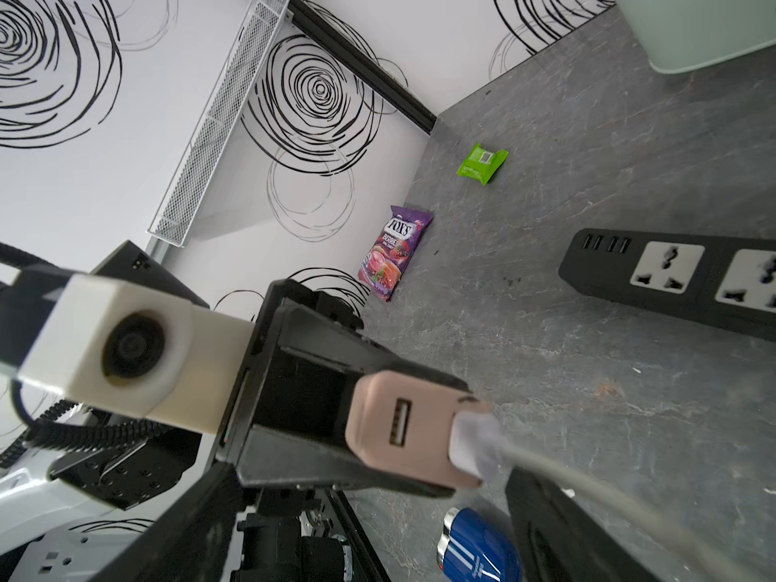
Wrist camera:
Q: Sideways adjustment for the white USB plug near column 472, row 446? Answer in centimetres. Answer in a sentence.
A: I need to move sideways to line up with the white USB plug near column 472, row 446, and the move is 2.7 cm to the right.
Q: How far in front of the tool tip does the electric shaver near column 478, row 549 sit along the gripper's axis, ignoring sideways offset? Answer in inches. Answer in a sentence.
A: The approach-axis offset between the TCP and the electric shaver near column 478, row 549 is 3.5 in.
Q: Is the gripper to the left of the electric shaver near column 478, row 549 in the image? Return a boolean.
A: True
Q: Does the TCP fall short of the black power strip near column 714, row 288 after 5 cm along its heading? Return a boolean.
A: True
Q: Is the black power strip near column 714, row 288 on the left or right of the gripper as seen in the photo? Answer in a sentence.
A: Compared with the jaws, the black power strip near column 714, row 288 is off to the right.
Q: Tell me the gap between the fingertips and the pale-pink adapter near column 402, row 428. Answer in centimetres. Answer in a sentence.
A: From the fingertips, the distance to the pale-pink adapter near column 402, row 428 comes to 1.5 cm.
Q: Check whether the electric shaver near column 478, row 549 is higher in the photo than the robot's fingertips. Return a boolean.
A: False.
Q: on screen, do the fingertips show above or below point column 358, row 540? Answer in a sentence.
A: In the photo, the fingertips are above point column 358, row 540.
